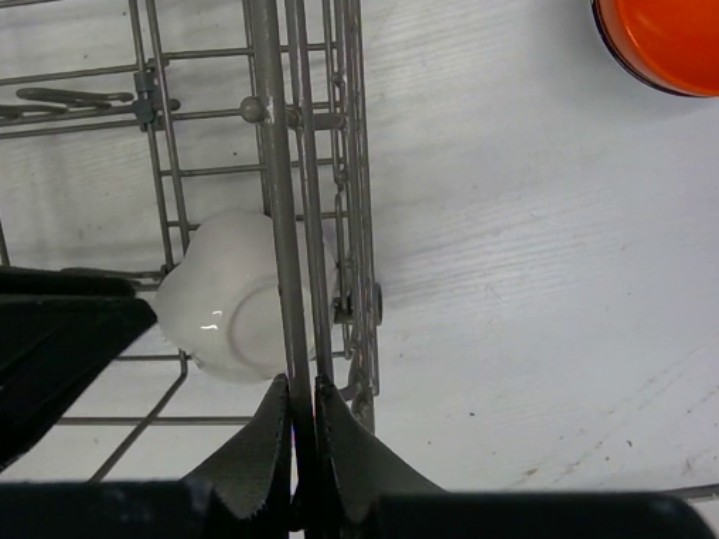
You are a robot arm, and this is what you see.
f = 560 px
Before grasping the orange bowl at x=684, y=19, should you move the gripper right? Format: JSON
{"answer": true}
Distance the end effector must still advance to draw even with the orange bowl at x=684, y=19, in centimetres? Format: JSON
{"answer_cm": 18.1}
